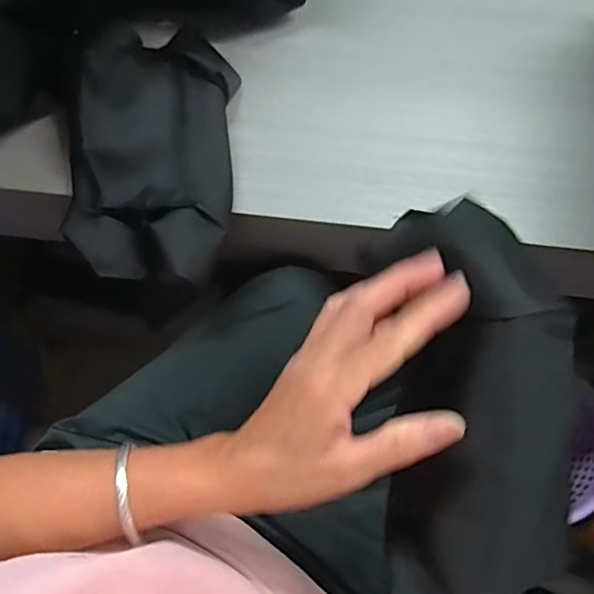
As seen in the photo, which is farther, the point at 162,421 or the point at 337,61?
the point at 337,61

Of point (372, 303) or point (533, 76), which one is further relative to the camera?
point (533, 76)

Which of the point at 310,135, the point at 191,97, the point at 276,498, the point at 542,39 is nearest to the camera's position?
the point at 276,498

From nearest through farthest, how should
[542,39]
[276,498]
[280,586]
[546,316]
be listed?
[276,498]
[546,316]
[280,586]
[542,39]

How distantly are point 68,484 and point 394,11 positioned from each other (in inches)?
21.18

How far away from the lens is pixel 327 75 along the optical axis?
0.57 meters

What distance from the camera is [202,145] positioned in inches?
19.17

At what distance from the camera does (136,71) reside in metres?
0.47

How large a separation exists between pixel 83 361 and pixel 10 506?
2.187 ft

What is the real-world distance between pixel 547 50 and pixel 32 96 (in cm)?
49.6

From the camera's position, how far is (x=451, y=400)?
1.120ft

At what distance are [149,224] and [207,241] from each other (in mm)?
52

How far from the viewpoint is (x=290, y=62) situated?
1.836ft

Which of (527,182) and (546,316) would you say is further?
(527,182)

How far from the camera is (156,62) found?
0.48 metres

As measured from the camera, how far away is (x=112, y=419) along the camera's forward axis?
481 millimetres

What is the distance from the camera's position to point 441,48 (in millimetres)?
598

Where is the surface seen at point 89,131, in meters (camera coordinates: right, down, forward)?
(-0.180, -0.142, 0.460)

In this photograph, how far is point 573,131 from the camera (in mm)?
583

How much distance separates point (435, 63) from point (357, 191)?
6.43 inches

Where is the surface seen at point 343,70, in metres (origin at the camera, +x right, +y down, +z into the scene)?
(0.039, -0.218, 0.572)

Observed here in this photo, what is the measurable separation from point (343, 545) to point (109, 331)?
2.028ft

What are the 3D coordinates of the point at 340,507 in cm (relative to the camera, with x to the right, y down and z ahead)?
(3.6, 19.6, 51.6)
